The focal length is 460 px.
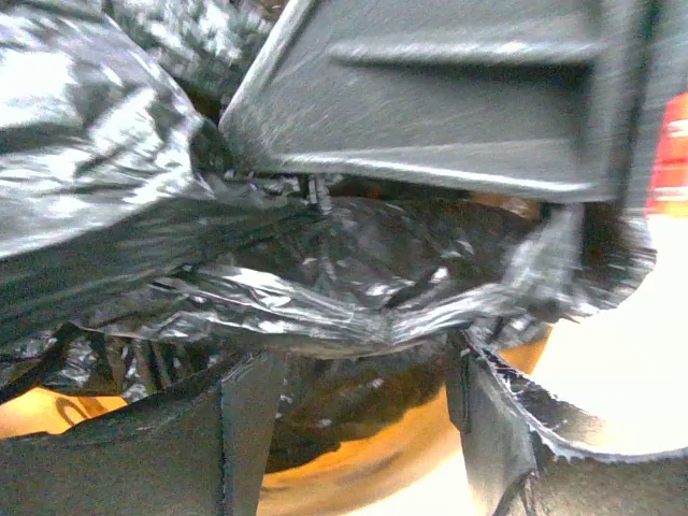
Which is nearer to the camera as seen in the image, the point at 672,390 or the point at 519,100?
the point at 519,100

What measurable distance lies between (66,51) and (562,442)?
0.347 feet

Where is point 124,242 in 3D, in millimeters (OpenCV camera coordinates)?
(-39, -3, 88)

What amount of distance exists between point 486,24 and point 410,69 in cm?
1.4

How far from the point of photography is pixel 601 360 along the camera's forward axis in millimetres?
396

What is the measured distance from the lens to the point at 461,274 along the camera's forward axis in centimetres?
11.2

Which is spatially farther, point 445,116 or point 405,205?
point 405,205

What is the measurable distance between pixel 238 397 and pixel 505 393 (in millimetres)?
58

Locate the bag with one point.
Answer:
(310, 296)

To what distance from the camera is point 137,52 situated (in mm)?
95

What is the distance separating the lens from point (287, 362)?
0.477 feet

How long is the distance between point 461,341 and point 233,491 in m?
0.07

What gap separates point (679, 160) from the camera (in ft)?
0.19

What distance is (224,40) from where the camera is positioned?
9.6cm

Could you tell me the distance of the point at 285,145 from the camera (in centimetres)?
9.8

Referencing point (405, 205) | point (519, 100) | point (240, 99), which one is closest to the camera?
point (519, 100)

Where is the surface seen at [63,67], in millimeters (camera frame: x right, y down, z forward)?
(-49, -33, 86)

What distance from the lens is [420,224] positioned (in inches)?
4.57
